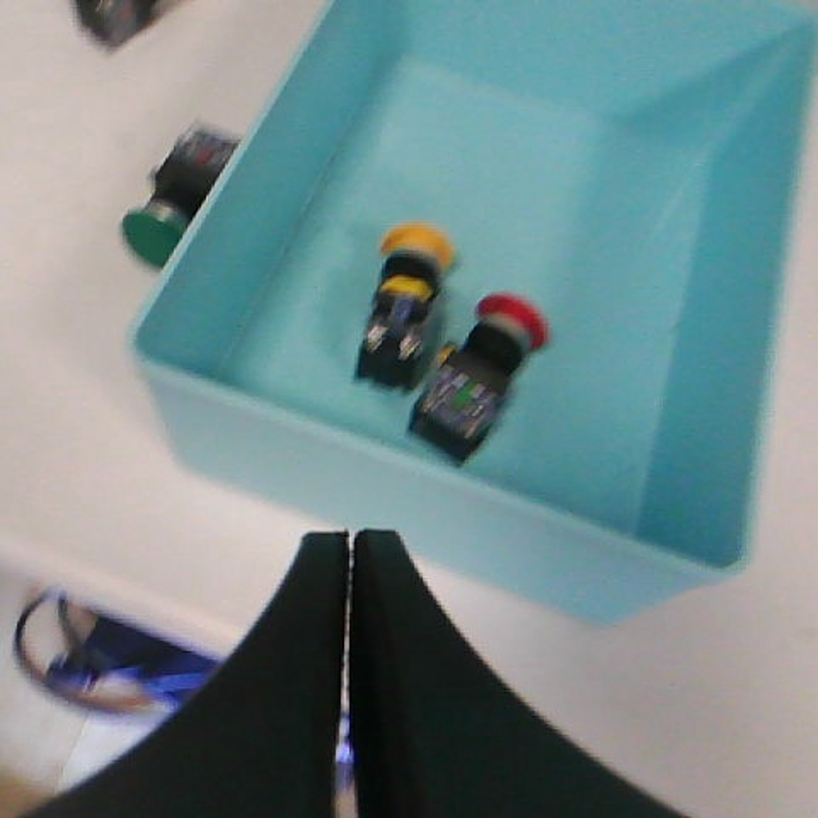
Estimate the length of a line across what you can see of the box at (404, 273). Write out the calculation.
True size ≈ 24.3 cm
Endpoints: (182, 244), (775, 323)
Apparent size = √((775 - 182)² + (323 - 244)²) = 598 px
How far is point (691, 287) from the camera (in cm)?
46.3
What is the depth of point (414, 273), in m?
0.414
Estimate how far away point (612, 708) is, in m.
0.367
